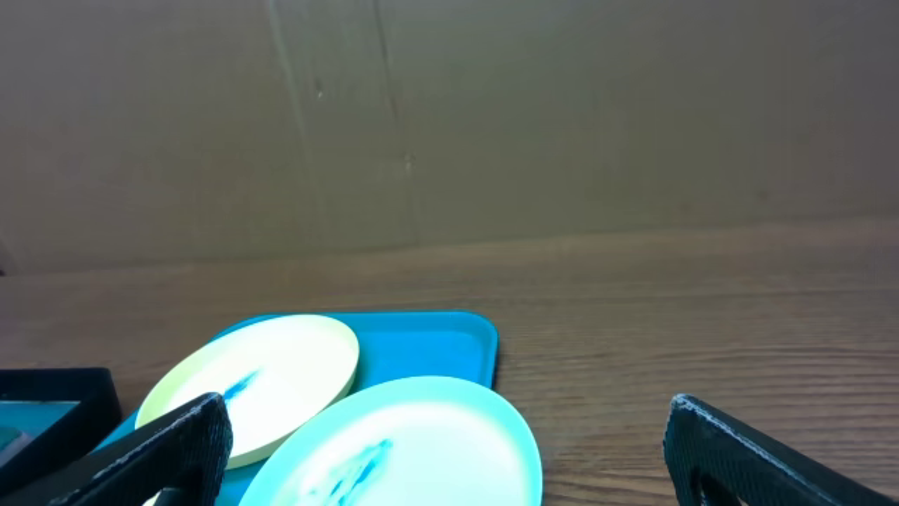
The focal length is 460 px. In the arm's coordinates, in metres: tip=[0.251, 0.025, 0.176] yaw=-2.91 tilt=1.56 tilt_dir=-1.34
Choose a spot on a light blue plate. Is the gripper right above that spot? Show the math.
Light blue plate: at (408, 450)
Spot straight below the gripper: below the image
Error right in the image ≈ -0.052 m
Error up in the image ≈ 0.151 m
Image right, in the arm's axes = (cos(yaw), sin(yaw)) = (cos(-2.91), sin(-2.91)) = (-0.973, -0.230)
Image up, in the arm's axes = (-sin(yaw), cos(yaw)) = (0.230, -0.973)
Move = error right · image right + error up · image up = -0.052 · (-0.973, -0.230) + 0.151 · (0.230, -0.973) = (0.085, -0.135) m
New position = tip + move = (0.251, 0.025) + (0.085, -0.135) = (0.336, -0.110) m
Distance to move = √(0.085² + (-0.135)²) = 0.160 m
Lined up (within 0.02 m)? 0.160 ≥ 0.02, so no
